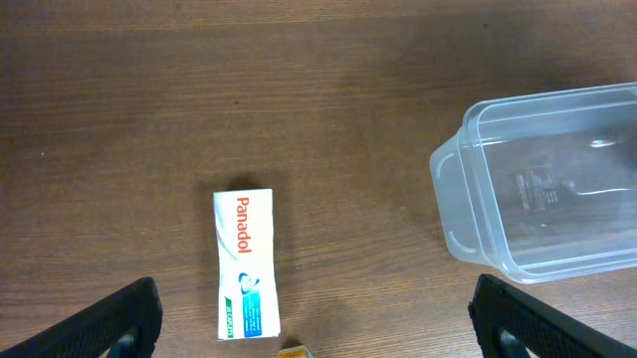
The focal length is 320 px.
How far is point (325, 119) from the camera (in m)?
0.33
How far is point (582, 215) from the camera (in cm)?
33.2
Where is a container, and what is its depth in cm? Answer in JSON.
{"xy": [533, 167], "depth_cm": 33.8}
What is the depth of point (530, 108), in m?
0.25
